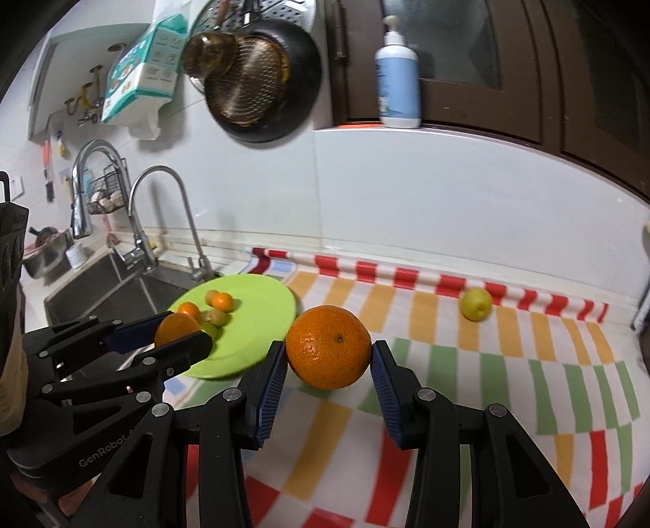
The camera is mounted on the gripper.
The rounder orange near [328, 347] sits 106 millimeters from the camera.
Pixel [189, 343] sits 130 millimeters from the camera.
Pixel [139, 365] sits 93 millimeters from the camera.
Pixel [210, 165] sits 438 millimeters from the camera.
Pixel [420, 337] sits 309 millimeters from the camera.
